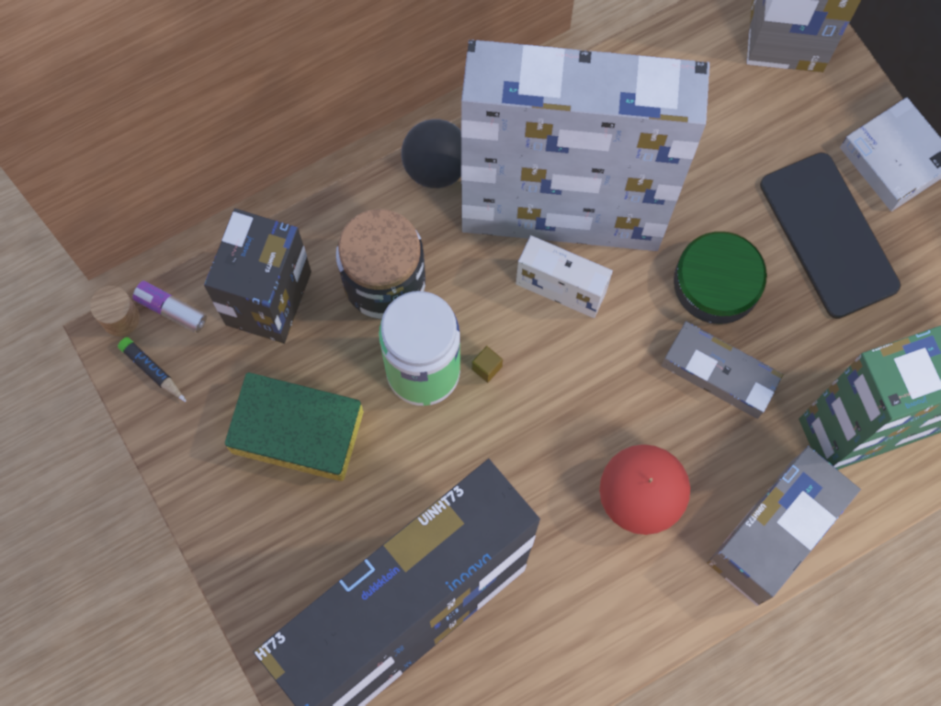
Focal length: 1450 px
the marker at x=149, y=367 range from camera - 136cm
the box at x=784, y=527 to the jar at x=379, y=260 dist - 43cm
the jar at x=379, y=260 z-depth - 131cm
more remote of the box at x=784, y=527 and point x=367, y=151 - point x=367, y=151
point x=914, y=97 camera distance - 164cm
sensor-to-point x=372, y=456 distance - 135cm
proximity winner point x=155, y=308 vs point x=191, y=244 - point x=155, y=308
